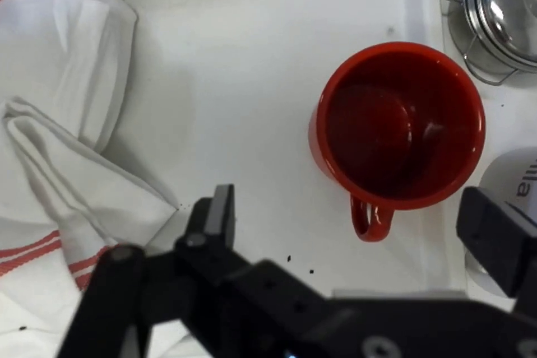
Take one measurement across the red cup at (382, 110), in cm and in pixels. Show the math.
True size ≈ 9.0 cm
Endpoints: (349, 58), (441, 200)
Size in the image = sqrt((441 - 349)^2 + (200 - 58)^2) = 169 px
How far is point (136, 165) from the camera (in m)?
0.300
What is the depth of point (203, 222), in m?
0.129
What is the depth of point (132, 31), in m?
0.300
